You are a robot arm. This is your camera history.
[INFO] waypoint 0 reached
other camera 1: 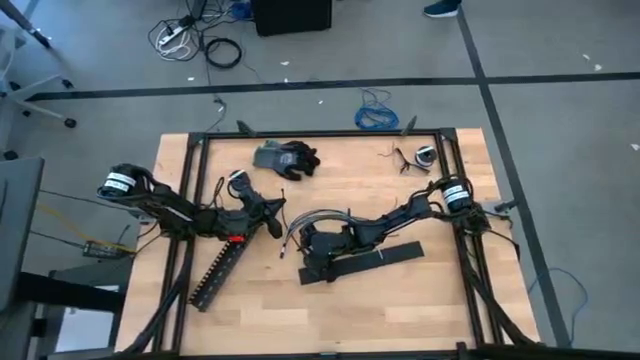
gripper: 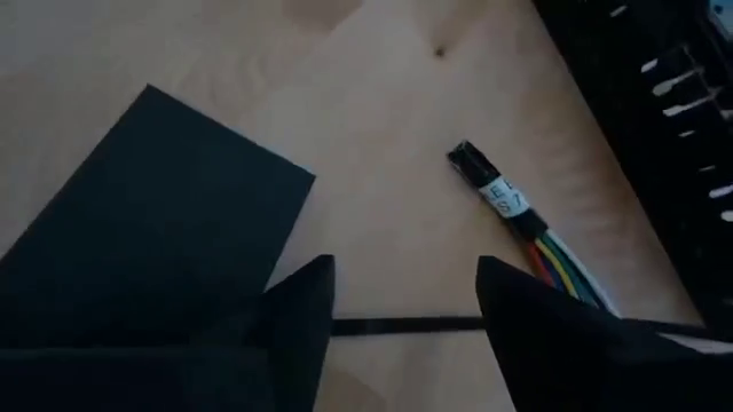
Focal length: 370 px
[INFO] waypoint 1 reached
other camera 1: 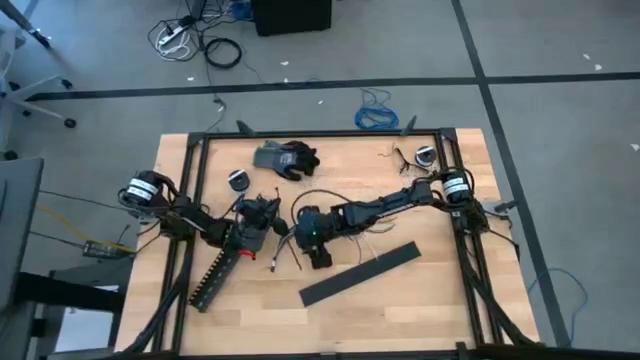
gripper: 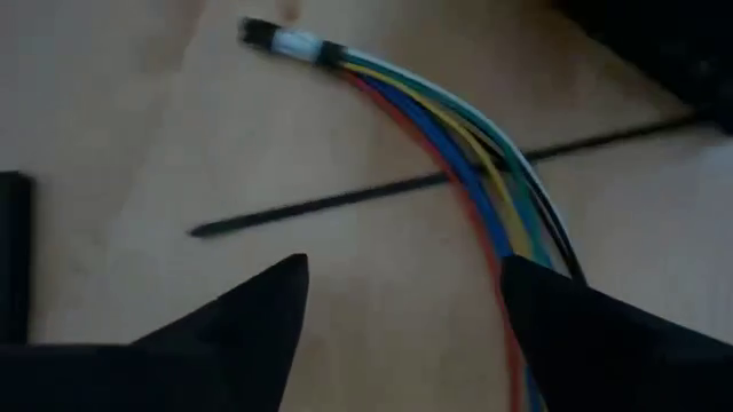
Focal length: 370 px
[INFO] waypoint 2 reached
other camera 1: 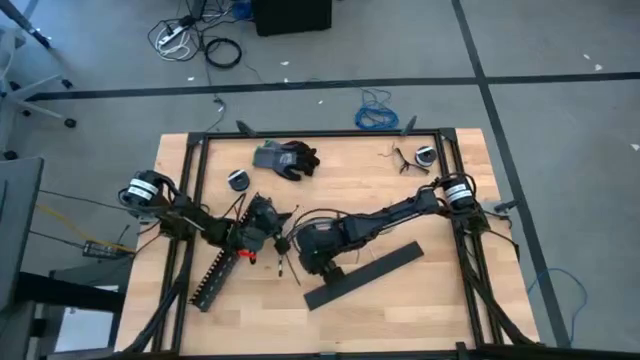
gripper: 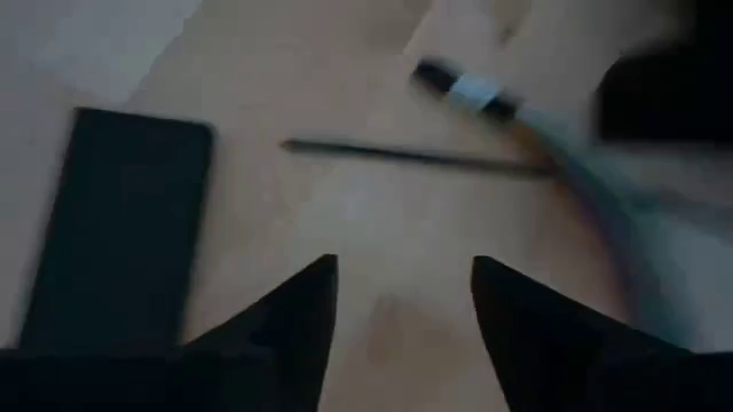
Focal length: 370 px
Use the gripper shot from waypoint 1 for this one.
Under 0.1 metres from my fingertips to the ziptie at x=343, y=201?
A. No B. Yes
B.
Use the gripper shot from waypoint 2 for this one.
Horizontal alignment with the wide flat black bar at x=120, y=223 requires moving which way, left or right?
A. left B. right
A.
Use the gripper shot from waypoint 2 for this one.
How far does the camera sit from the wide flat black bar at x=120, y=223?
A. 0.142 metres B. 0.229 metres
A.
